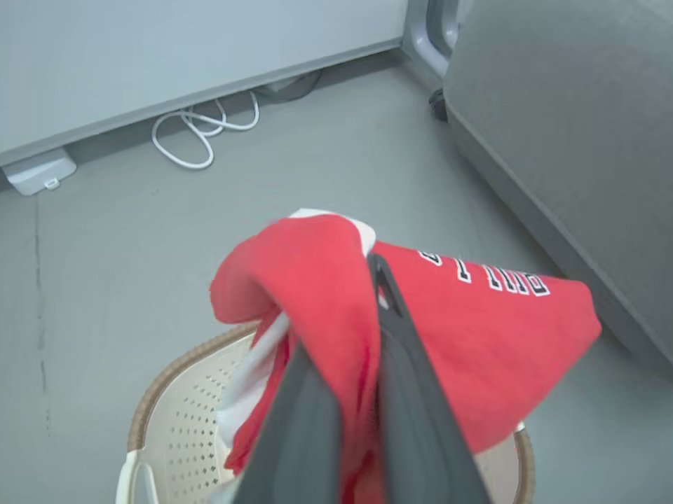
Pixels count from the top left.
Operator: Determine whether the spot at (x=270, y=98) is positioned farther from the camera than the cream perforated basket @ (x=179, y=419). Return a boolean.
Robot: True
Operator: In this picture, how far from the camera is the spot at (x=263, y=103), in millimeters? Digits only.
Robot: 694
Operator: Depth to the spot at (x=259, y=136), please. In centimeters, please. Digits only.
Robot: 65.3
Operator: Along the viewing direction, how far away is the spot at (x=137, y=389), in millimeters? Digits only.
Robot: 445
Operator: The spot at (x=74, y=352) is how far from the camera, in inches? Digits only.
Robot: 18.4
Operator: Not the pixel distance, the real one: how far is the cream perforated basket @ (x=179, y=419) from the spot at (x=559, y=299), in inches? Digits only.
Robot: 13.0
